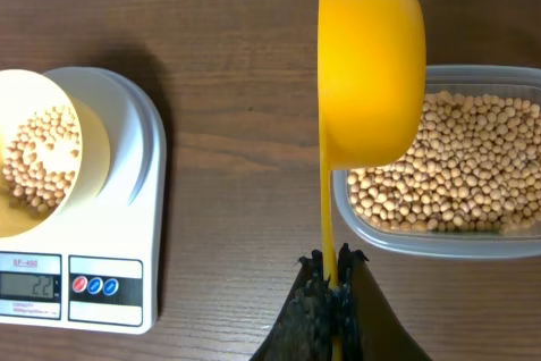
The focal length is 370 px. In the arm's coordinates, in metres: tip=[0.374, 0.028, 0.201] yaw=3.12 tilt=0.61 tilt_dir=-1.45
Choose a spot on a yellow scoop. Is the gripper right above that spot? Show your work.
Yellow scoop: pixel (369, 66)
Where the gripper would land: (350, 242)
Error right in the image ≈ 0.013 m
Error up in the image ≈ 0.059 m
Image right, in the arm's axes = (cos(yaw), sin(yaw)) = (cos(3.12), sin(3.12)) = (-1.000, 0.022)
Image up, in the arm's axes = (-sin(yaw), cos(yaw)) = (-0.022, -1.000)
Move = error right * image right + error up * image up = 0.013 * (-1.000, 0.022) + 0.059 * (-0.022, -1.000) = (-0.014, -0.059) m
New position = tip + move = (0.374, 0.028) + (-0.014, -0.059) = (0.360, -0.031) m
Length of the move = sqrt((-0.014)^2 + (-0.059)^2) = 0.061 m
Lined up (within 0.02 m)? 0.061 >= 0.02, so no
